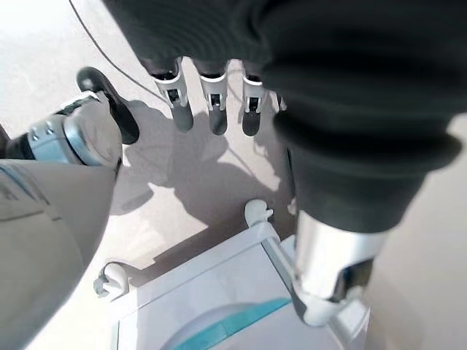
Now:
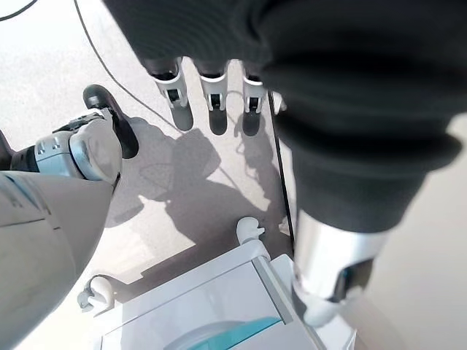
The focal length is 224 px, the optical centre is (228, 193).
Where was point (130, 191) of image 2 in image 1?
[134, 177]
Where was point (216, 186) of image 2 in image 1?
[223, 168]
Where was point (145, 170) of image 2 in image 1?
[148, 156]
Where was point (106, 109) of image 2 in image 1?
[102, 92]
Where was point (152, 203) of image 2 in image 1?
[160, 190]
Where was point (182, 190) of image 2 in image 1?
[187, 175]
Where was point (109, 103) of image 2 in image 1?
[104, 87]
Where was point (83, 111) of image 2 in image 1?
[77, 95]
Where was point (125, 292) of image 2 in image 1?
[139, 276]
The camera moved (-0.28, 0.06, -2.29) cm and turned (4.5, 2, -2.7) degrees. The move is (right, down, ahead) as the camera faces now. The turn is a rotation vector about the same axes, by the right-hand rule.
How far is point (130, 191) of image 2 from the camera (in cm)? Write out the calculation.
Match in image 1: (134, 177)
Lens distortion: small
Without the rotation = (134, 177) rotated by (-4.5, -2, 2.7) degrees = (125, 190)
Shift in x = 125 - 130 = -5 px, too small to triangulate
Estimated depth ≈ 75.7 cm
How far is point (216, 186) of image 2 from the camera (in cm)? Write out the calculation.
Match in image 1: (223, 168)
Lens distortion: small
Without the rotation = (223, 168) rotated by (-4.5, -2, 2.7) degrees = (216, 185)
Shift in y = 185 - 186 = -1 px, too small to triangulate
Estimated depth ≈ 81.7 cm
